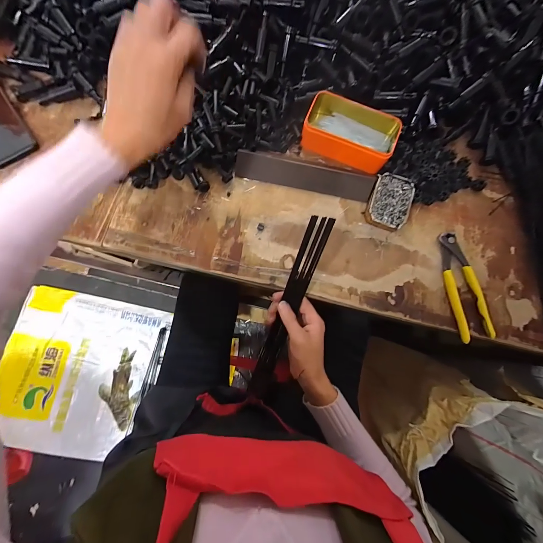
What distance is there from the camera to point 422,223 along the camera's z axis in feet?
1.425

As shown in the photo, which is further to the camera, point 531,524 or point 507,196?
point 531,524

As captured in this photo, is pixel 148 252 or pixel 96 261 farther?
pixel 96 261

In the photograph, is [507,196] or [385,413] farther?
[385,413]

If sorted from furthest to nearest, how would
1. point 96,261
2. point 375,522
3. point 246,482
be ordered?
point 96,261 → point 246,482 → point 375,522

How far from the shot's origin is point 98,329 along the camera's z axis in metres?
1.052

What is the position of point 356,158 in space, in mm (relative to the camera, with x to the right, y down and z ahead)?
(138, -184, 436)

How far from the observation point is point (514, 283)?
41.7cm

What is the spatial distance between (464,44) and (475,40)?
1.5cm

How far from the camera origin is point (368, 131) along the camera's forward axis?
450 mm

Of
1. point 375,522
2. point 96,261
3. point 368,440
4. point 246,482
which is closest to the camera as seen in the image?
point 375,522

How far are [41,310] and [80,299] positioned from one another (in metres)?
0.142

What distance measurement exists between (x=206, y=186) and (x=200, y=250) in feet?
0.326

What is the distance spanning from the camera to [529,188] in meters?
0.432

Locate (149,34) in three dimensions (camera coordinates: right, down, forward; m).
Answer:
(-0.106, -0.205, 0.232)

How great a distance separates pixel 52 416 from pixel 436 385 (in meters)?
1.229

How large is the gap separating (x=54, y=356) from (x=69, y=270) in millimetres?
338

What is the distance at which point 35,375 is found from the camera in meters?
1.001

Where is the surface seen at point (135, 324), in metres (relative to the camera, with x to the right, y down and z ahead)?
(-0.537, 0.209, 1.061)

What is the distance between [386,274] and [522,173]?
28.5 cm

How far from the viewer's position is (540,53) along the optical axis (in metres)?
0.417

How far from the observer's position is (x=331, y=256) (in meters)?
0.419

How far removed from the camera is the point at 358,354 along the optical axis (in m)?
0.503
